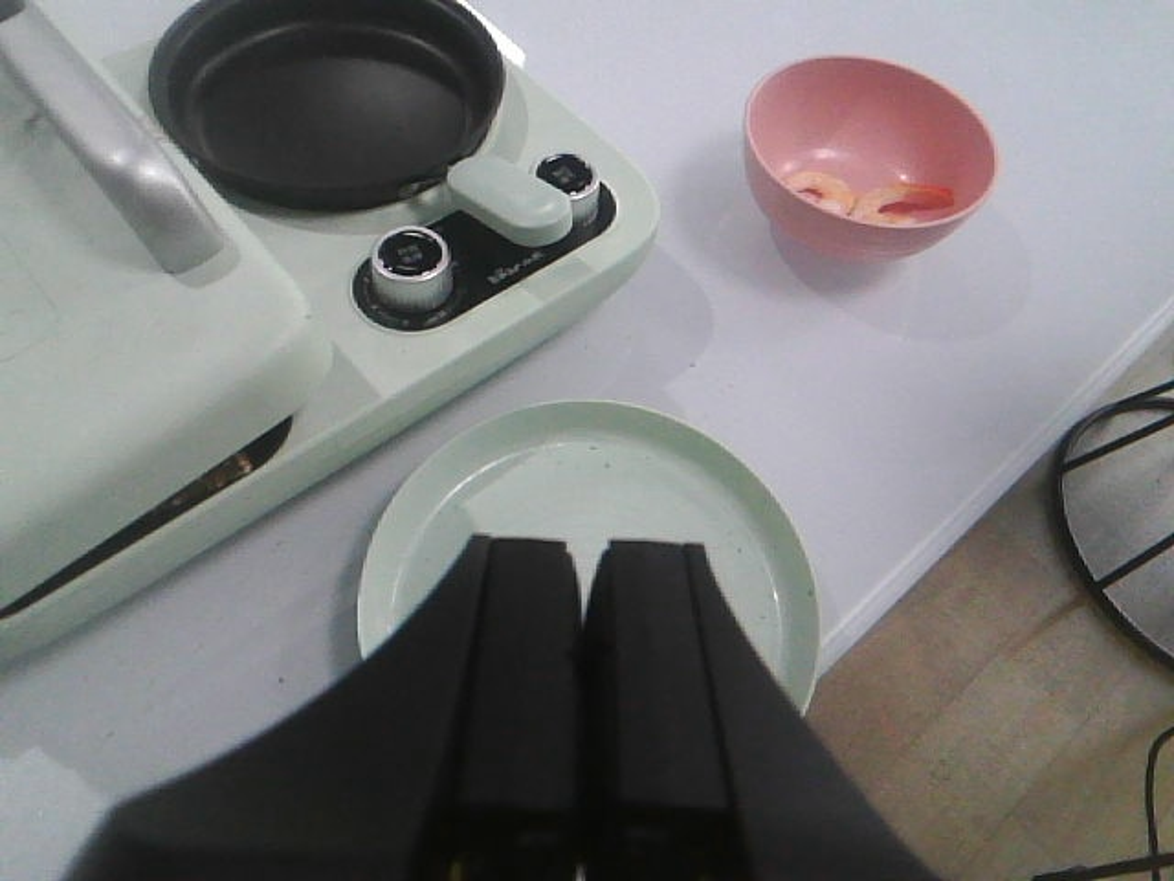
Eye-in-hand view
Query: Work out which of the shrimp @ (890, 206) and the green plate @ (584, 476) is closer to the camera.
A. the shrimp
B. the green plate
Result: B.
